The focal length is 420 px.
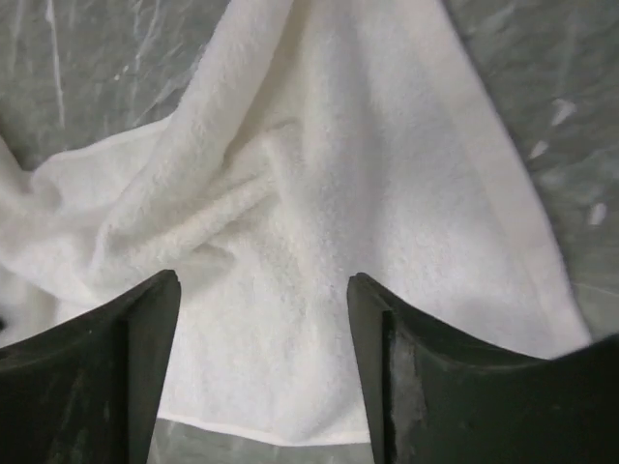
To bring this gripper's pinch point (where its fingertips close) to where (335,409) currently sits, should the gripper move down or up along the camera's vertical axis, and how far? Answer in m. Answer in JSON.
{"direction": "down", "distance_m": 0.078}

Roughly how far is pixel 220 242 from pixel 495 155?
0.152 meters

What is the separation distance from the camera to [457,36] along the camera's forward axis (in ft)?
0.579

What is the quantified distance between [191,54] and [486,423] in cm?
24.5

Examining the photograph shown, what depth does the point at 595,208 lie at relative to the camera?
163 millimetres

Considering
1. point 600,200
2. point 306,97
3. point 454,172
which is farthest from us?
point 306,97

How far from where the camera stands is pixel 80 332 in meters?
0.085

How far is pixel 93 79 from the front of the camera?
0.939ft

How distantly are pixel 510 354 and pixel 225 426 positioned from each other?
23.7 centimetres

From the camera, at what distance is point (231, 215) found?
237mm

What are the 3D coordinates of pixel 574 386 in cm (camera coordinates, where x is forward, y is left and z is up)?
(4.2, -2.5, -1.5)

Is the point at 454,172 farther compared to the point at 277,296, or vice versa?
the point at 277,296

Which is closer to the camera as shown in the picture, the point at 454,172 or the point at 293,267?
the point at 454,172

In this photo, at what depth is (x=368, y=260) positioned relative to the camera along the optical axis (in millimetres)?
206

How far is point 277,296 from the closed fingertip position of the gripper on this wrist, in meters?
0.087

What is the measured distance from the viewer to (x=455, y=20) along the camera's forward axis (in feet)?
0.579

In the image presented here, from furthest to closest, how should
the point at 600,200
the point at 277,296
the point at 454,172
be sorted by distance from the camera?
1. the point at 277,296
2. the point at 454,172
3. the point at 600,200

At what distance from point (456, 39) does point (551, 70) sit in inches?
1.51

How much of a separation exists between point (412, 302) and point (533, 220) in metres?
0.061

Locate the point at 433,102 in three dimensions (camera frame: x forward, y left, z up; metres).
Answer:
(0.184, -0.053, 0.056)

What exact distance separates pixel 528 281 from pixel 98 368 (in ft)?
0.532

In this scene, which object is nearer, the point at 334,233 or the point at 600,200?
the point at 600,200

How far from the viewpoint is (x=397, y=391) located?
0.290 ft

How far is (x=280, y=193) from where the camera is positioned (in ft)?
0.733

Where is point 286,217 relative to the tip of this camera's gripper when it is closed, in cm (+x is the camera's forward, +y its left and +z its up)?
(7.6, -0.4, 2.5)

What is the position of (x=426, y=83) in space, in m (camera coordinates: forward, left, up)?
(0.185, -0.050, 0.064)

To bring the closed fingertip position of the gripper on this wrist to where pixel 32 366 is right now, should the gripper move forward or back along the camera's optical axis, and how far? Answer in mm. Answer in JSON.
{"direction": "back", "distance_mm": 86}
